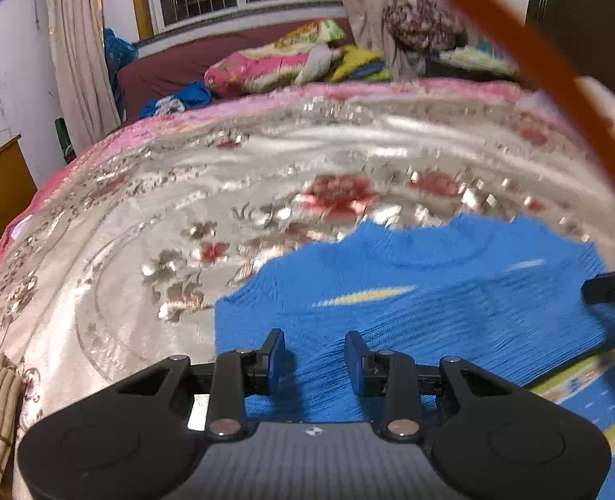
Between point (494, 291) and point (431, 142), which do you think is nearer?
point (494, 291)

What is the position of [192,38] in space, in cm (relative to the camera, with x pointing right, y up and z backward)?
(-78.0, 143.8, -158.4)

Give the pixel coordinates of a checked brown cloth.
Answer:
(2, 403)

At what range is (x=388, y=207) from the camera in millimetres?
327

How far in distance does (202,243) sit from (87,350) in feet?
0.532

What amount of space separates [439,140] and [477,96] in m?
0.557

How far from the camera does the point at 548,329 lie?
0.151 m

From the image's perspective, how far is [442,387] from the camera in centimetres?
8.3

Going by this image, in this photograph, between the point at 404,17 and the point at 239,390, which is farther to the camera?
the point at 404,17

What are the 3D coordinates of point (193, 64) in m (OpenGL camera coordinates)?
(-0.727, 1.193, -1.580)

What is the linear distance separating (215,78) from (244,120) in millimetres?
1042

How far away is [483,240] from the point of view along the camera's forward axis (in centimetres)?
25.4

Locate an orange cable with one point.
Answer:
[556,94]

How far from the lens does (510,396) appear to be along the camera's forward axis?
2.37 inches

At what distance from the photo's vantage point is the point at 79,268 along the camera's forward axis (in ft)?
0.957

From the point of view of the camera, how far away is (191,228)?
0.333 m

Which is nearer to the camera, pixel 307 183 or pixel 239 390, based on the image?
pixel 239 390

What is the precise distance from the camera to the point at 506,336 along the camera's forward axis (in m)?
0.155

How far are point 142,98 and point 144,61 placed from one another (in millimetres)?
273
